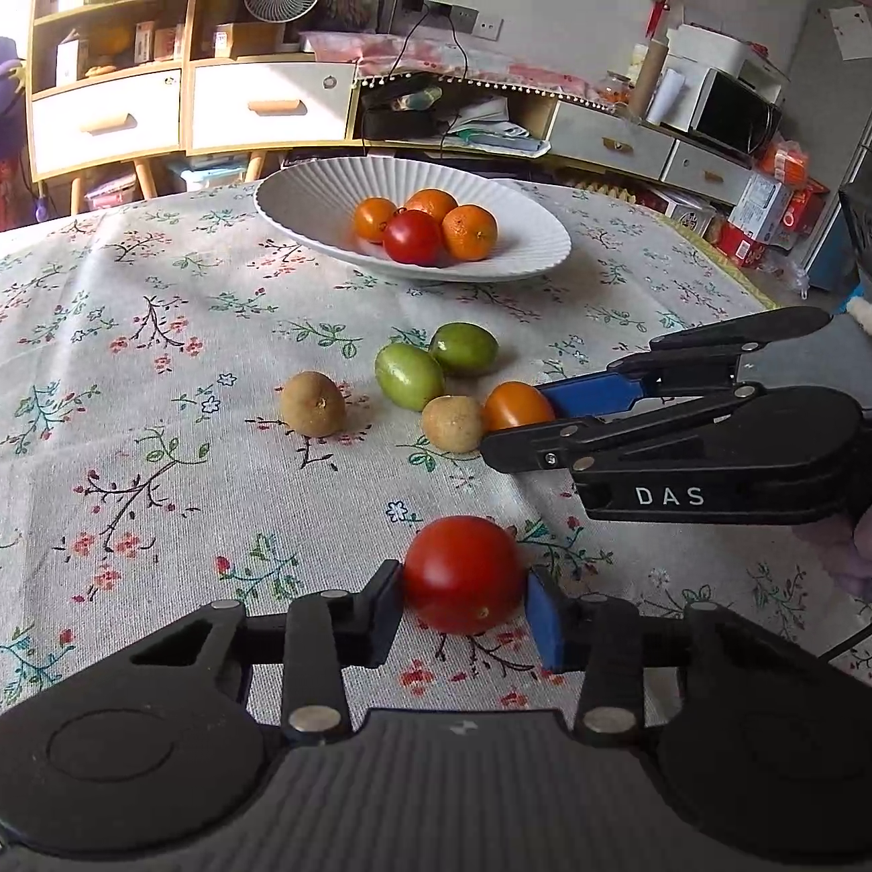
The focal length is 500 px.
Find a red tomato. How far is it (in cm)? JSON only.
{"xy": [463, 574], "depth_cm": 13.3}
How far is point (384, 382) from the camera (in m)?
0.212
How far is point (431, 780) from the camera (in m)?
0.050
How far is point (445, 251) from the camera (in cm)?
29.3
